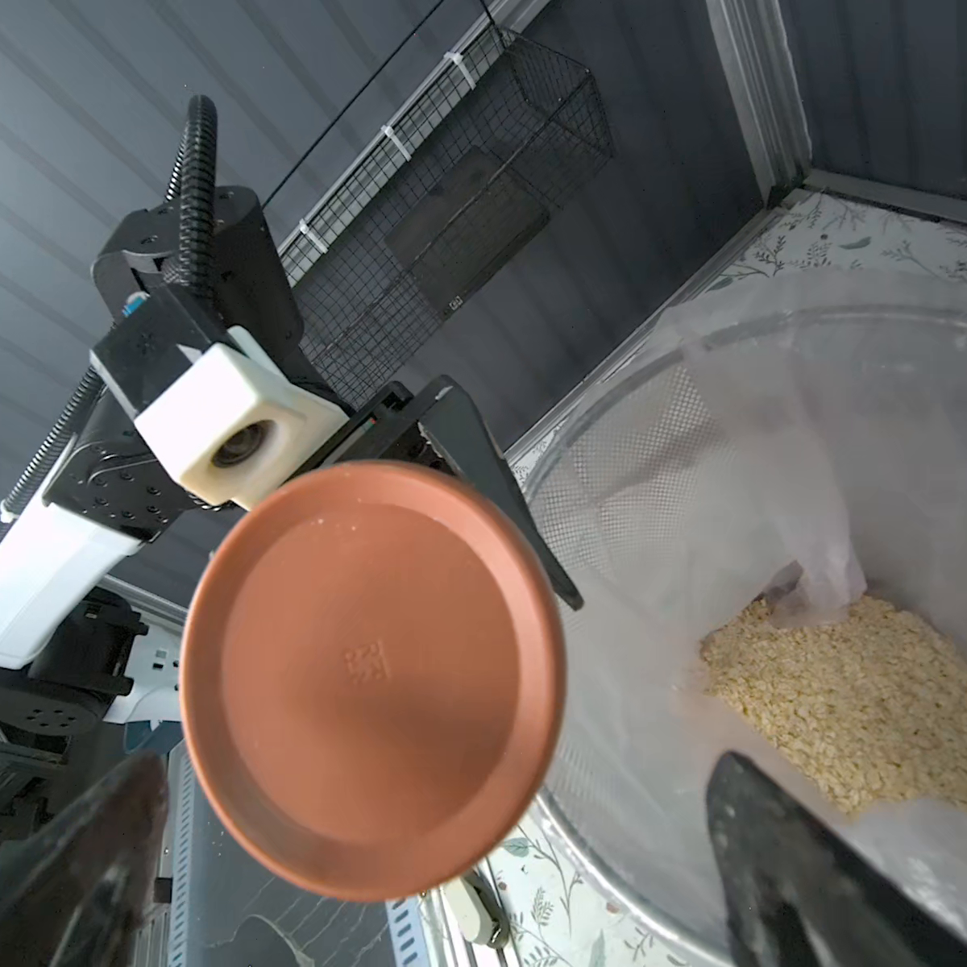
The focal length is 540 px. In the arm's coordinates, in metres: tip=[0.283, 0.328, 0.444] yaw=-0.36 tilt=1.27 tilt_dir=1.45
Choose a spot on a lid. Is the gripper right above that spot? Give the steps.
Lid: at (371, 646)
Where the gripper would land: (453, 786)
Offset right in the image ≈ -0.005 m
Offset up in the image ≈ 0.019 m
Image right, in the arm's axes = (cos(yaw), sin(yaw)) = (cos(-0.36), sin(-0.36)) = (0.936, -0.352)
Image up, in the arm's axes = (-sin(yaw), cos(yaw)) = (0.352, 0.936)
Move = offset right × image right + offset up × image up = -0.005 × (0.936, -0.352) + 0.019 × (0.352, 0.936) = (0.002, 0.020) m
Target = tip + move = (0.283, 0.328) + (0.002, 0.020) = (0.285, 0.348) m
Distance to move = √(0.002² + 0.020²) = 0.02010 m
Lined up (within 0.02 m)? 0.02010 ≥ 0.02, so no
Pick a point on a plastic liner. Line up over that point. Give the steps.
Plastic liner: at (839, 431)
Where the gripper would land: (453, 786)
Offset right in the image ≈ 0.108 m
Offset up in the image ≈ 0.173 m
Image right, in the arm's axes = (cos(yaw), sin(yaw)) = (cos(-0.36), sin(-0.36)) = (0.936, -0.352)
Image up, in the arm's axes = (-sin(yaw), cos(yaw)) = (0.352, 0.936)
Move = offset right × image right + offset up × image up = 0.108 × (0.936, -0.352) + 0.173 × (0.352, 0.936) = (0.162, 0.124) m
Target = tip + move = (0.283, 0.328) + (0.162, 0.124) = (0.445, 0.452) m
Distance to move = √(0.162² + 0.124²) = 0.204 m
Lined up before moving (within 0.02 m)? 0.204 ≥ 0.02, so no
